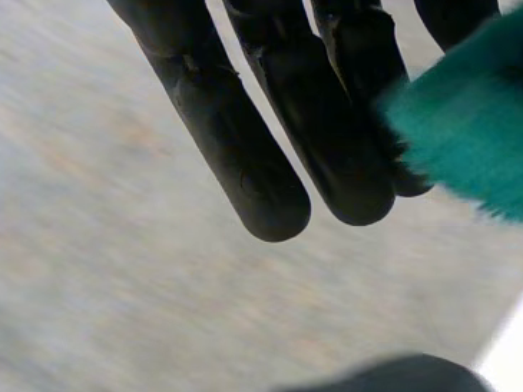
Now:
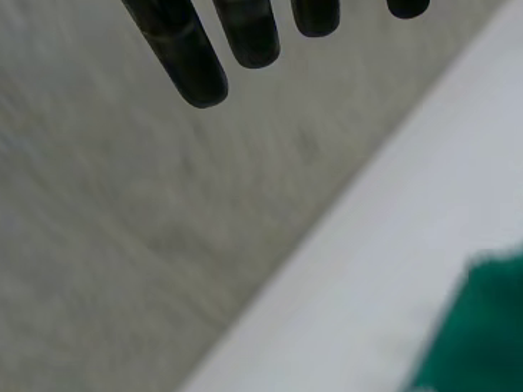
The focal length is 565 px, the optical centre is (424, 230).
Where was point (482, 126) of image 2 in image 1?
out of view
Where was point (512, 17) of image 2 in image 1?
out of view
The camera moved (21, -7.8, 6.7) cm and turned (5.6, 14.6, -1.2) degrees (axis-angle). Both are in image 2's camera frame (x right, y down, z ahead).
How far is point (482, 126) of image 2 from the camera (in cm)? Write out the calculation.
In image 1: out of view, so can't triangulate
Estimated depth ≈ 49.7 cm
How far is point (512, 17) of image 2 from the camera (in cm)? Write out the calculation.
In image 1: out of view, so can't triangulate
Estimated depth ≈ 74.0 cm
